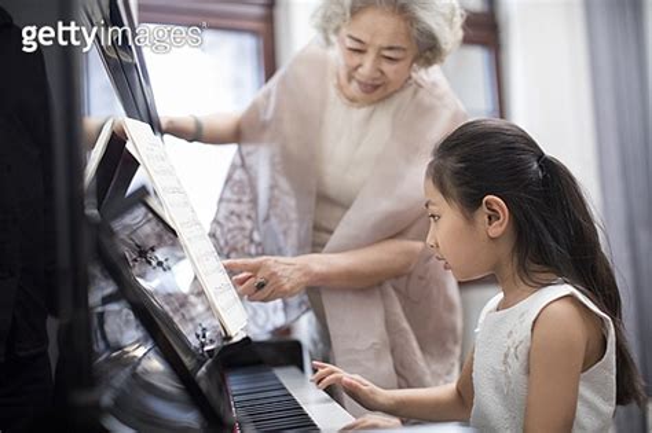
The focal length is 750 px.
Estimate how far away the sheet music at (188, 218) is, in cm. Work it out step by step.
Endpoints: (132, 119), (243, 336)
Actual span ≈ 29.4 cm
Span in the image = √((243 - 132)² + (336 - 119)²) = 244 px
Distance from the camera = focal length · actual span / span in the image = 750 · 29.4 / 244 = 90.4 cm
